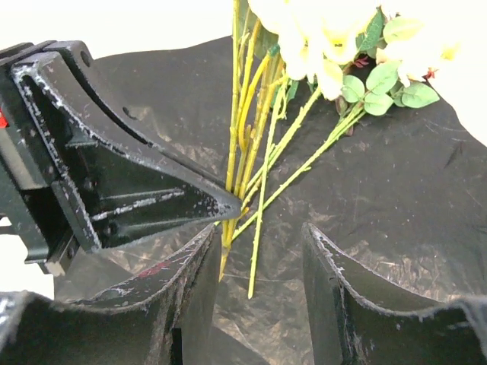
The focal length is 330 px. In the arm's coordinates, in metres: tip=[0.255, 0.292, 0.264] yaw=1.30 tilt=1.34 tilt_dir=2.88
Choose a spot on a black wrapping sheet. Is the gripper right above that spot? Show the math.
Black wrapping sheet: pixel (409, 194)
Going straight down, the gripper lands at: (275, 301)
Error right in the picture ≈ 0.169 m
Error up in the picture ≈ 0.124 m
Picture right, in the arm's axes = (cos(yaw), sin(yaw)) = (cos(1.30), sin(1.30)) = (0.267, 0.964)
Picture up, in the arm's axes = (-sin(yaw), cos(yaw)) = (-0.964, 0.267)
Move = error right · picture right + error up · picture up = 0.169 · (0.267, 0.964) + 0.124 · (-0.964, 0.267) = (-0.074, 0.196) m
Goal = tip + move = (0.255, 0.292) + (-0.074, 0.196) = (0.181, 0.488) m
Distance to move = √((-0.074)² + 0.196²) = 0.210 m
Lined up (within 0.02 m)? 0.210 ≥ 0.02, so no
